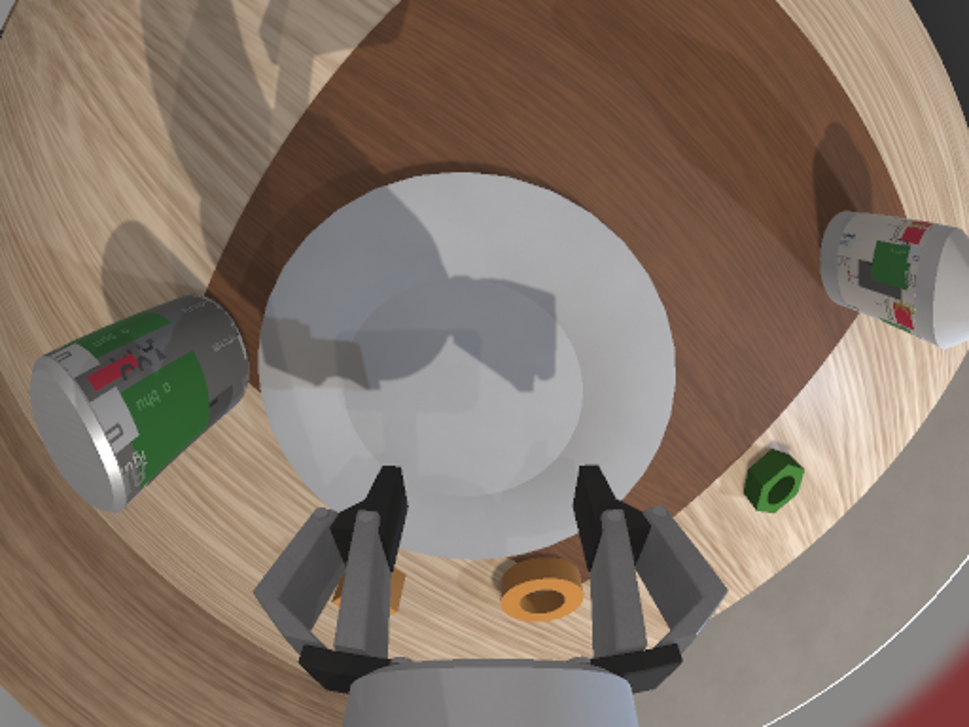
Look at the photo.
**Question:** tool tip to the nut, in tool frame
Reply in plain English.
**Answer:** Measured from the fingertips in the gripper frame, the nut lies 18.0 centimeters to the right, 4.7 centimeters down and 4.3 centimeters forward.

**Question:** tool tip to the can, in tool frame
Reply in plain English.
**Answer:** Measured from the fingertips in the gripper frame, the can lies 13.7 centimeters to the left, 4.3 centimeters up and 1.6 centimeters back.

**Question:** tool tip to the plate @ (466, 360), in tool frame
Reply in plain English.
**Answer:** Measured from the fingertips in the gripper frame, the plate lies 1.1 centimeters to the left, 2.5 centimeters up and 6.1 centimeters forward.

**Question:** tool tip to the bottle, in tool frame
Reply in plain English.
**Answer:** Measured from the fingertips in the gripper frame, the bottle lies 19.3 centimeters to the right, 9.0 centimeters up and 1.5 centimeters forward.

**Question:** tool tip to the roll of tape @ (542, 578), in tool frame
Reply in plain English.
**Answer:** Measured from the fingertips in the gripper frame, the roll of tape lies 3.5 centimeters to the right, 11.8 centimeters down and 3.8 centimeters forward.

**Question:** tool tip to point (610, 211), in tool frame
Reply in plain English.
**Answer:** Measured from the fingertips in the gripper frame, point (610, 211) lies 5.4 centimeters to the right, 9.6 centimeters up and 6.9 centimeters forward.

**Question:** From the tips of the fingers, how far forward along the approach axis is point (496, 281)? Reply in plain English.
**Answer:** Ignoring sideways offset, point (496, 281) is ahead of the fingertips along the gripper's pointing direction by 6.3 centimeters.

